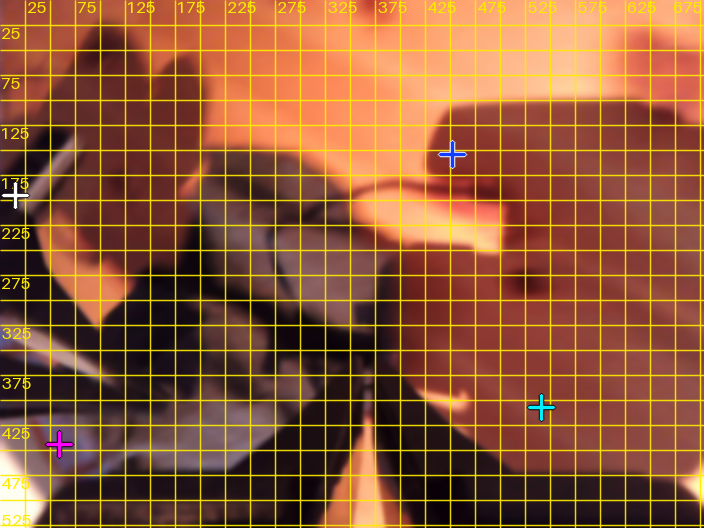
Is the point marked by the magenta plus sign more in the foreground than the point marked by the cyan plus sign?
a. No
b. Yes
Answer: a
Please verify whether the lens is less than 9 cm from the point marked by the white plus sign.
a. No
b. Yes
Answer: a
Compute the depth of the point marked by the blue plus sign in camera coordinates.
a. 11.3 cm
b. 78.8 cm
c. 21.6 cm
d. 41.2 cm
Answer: c
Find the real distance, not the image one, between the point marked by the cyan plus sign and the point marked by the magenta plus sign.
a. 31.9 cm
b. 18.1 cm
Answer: a
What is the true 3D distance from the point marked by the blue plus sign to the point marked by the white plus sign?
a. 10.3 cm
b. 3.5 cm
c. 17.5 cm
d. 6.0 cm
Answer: c
